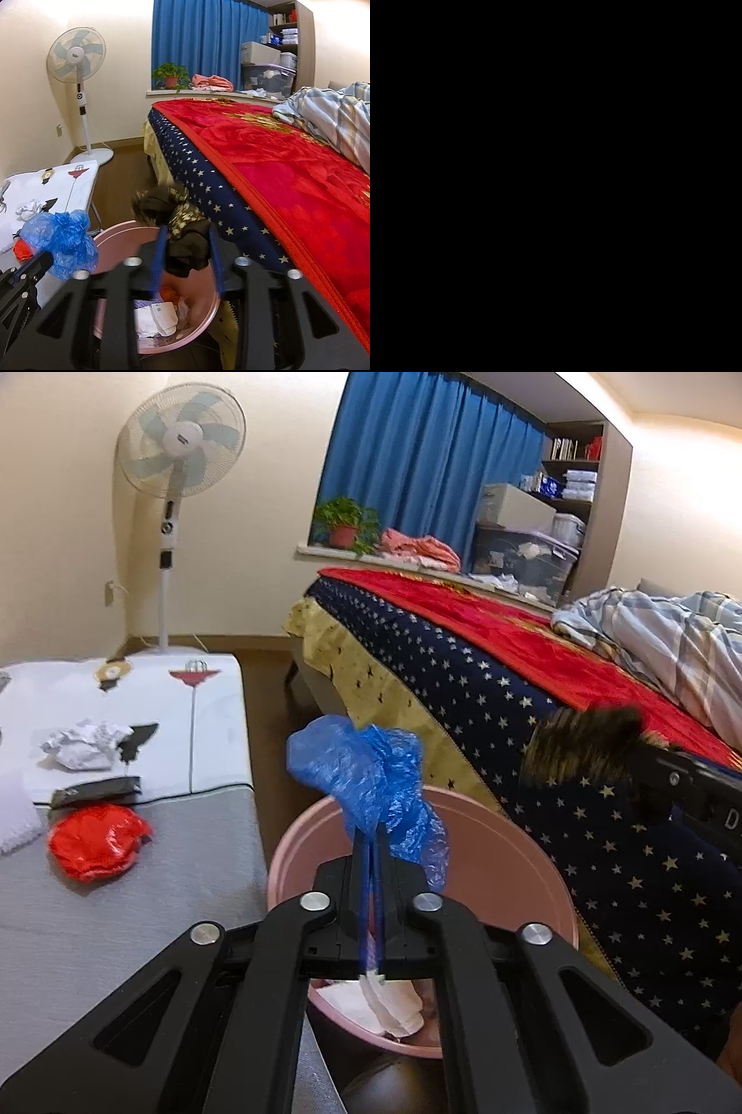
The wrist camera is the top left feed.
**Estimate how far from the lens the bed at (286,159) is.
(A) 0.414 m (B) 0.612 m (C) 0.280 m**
C

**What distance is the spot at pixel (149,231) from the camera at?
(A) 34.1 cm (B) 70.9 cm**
A

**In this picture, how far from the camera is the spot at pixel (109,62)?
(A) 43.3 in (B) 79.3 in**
A

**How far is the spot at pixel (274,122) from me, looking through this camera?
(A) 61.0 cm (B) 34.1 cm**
A

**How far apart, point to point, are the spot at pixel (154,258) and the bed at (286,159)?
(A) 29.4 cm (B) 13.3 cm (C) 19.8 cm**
A

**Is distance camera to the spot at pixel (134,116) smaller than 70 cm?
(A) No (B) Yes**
A

